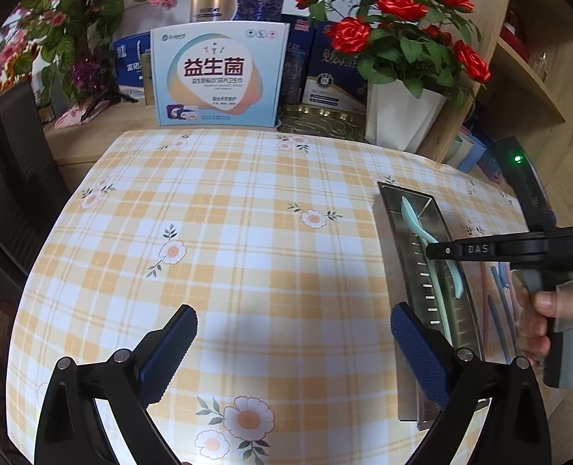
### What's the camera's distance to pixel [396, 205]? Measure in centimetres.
31.3 centimetres.

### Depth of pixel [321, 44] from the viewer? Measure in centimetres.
47.0 centimetres.

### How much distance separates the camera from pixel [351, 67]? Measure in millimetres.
524 millimetres.

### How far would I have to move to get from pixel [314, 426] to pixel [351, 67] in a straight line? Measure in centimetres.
73.1 centimetres.

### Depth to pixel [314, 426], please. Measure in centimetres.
14.7 centimetres.

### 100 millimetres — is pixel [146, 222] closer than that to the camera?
No.

